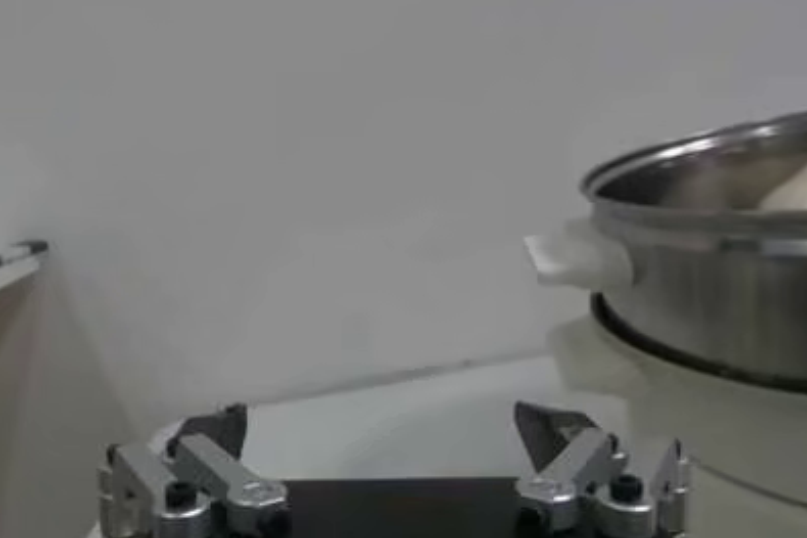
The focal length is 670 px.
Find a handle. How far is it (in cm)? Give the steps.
Position in the image: (579, 258)
Edge pixels: (534, 269), (621, 247)
Apparent size = √((621 − 534)² + (269 − 247)²) = 90 px
True size ≈ 4.3 cm
Depth = focal length × true size / apparent size = 670 × 4.3 / 90 = 32.0 cm
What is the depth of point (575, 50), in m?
0.635
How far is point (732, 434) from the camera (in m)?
0.294
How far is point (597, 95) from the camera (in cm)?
64.4
